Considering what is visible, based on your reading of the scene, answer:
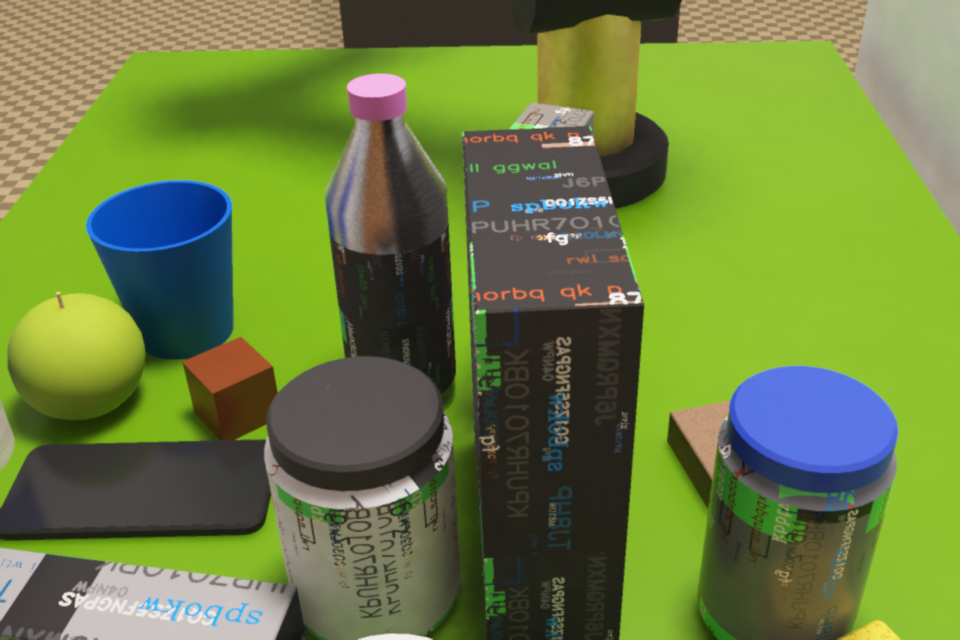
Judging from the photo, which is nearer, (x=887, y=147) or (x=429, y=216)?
(x=429, y=216)

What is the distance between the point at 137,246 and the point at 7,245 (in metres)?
0.178

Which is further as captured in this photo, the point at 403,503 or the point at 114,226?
the point at 114,226

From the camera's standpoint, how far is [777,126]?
0.961 metres

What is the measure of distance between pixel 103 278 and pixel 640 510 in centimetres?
43.9

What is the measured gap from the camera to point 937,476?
59.3 centimetres

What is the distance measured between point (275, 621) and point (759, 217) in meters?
0.517

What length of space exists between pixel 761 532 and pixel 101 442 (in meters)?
0.393

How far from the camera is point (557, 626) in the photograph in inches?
19.29

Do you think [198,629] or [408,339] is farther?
[408,339]

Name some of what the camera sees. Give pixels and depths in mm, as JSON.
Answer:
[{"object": "bottle", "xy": [391, 239], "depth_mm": 565}, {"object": "cube", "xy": [231, 388], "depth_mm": 615}]

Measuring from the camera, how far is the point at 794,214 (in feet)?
2.730

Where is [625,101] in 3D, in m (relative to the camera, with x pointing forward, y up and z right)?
(0.829, 0.170, 0.113)

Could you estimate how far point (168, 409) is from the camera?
0.659 m

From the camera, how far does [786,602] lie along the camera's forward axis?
0.461 metres

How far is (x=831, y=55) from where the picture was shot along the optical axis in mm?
1093

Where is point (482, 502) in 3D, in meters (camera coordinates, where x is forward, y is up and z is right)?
(0.442, -0.076, 0.001)

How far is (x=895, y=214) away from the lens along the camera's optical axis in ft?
2.716
